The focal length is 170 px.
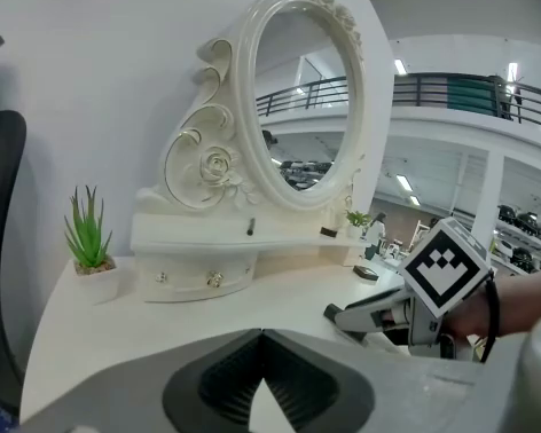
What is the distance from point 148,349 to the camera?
0.111m

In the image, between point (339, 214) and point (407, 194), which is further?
point (407, 194)

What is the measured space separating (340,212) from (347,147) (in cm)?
24.2

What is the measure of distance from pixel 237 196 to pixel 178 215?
0.124 metres

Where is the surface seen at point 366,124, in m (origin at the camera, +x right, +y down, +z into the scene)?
(0.364, -0.360, 0.597)

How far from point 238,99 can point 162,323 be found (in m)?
0.361

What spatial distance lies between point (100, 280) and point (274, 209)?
1.192 ft

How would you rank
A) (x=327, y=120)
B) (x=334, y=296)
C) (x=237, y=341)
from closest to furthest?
(x=237, y=341), (x=334, y=296), (x=327, y=120)

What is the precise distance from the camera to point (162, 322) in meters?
0.151

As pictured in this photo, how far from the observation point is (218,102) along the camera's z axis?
0.271 metres

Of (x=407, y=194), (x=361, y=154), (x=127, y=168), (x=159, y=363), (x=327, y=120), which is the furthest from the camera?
(x=407, y=194)

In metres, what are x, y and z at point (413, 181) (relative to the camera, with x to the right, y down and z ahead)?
(3.561, -0.978, 3.718)

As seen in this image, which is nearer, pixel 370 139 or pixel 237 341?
pixel 237 341

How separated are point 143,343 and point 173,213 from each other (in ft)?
0.669

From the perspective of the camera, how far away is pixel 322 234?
0.493 m

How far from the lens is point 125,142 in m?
0.252

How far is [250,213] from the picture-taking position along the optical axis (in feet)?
1.252

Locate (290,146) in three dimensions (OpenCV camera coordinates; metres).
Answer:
(0.540, -1.886, 4.537)

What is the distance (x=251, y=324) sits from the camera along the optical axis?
0.192 meters

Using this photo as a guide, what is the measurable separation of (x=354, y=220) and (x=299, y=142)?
4.228 metres

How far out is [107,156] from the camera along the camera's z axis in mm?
235

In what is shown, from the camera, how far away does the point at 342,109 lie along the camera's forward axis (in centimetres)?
315.9
